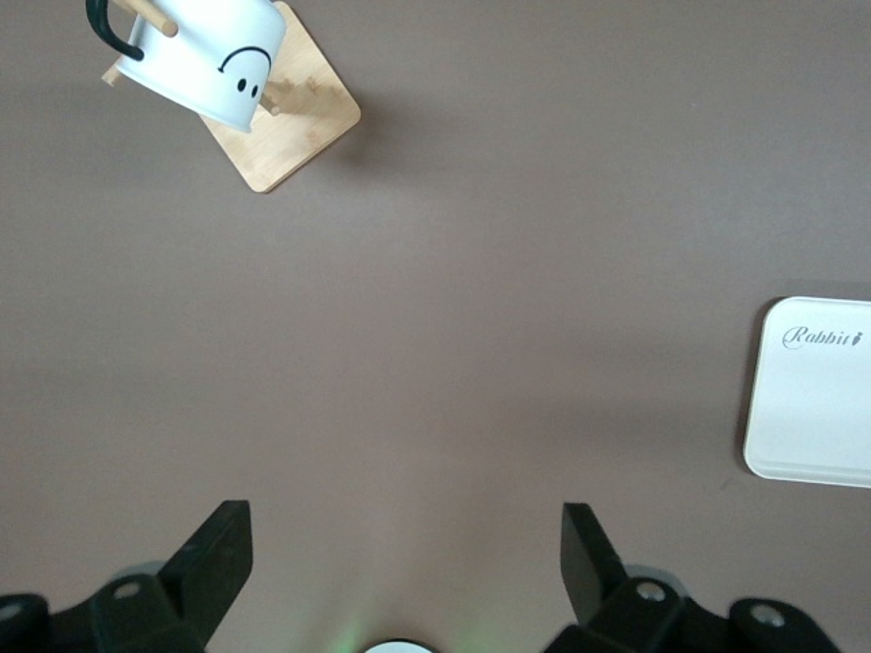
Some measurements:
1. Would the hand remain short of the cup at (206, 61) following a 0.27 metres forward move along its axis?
No.
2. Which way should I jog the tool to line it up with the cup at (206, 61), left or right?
Left.
